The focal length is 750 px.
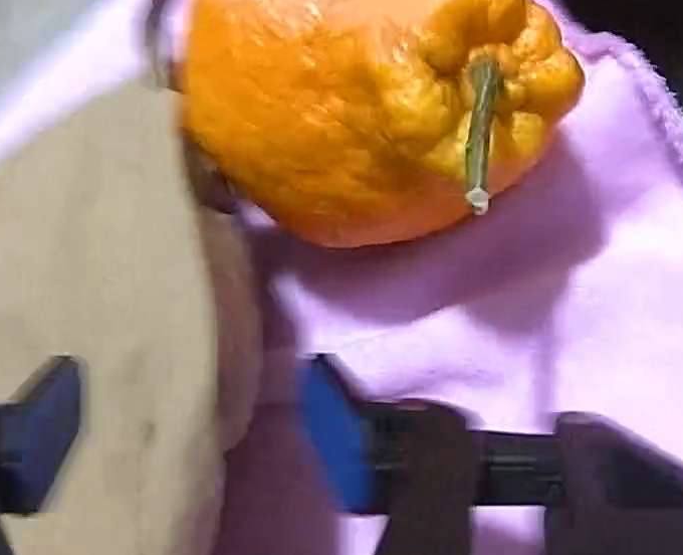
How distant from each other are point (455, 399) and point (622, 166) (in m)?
0.09

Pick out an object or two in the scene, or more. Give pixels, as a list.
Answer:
- orange [365,73]

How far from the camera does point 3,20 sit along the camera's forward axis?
4.193ft

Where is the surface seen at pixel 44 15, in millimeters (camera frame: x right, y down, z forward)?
(-523, -467, 1197)

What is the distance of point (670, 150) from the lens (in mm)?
215

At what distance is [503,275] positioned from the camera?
232 millimetres

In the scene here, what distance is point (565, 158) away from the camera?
0.724 ft

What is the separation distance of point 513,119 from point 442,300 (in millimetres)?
79

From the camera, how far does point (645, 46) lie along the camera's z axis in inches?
8.72

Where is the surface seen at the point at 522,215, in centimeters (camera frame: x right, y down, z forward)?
(5.7, -1.8, 22.8)

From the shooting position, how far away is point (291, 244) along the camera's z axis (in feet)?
0.92

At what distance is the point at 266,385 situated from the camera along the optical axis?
0.26 metres

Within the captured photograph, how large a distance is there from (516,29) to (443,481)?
0.13 metres

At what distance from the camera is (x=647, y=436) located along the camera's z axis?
0.20 metres
